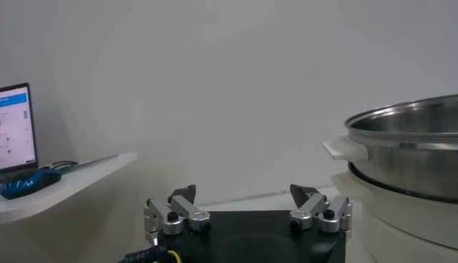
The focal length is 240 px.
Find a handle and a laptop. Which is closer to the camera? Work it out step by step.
Handle: pixel (344, 149), depth ≈ 33.4 cm
Laptop: pixel (18, 147), depth ≈ 65.3 cm
Comparison: 33.4 < 65.3
Closer: handle
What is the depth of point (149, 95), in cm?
69.0
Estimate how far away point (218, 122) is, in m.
0.680
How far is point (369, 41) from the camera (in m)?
0.601
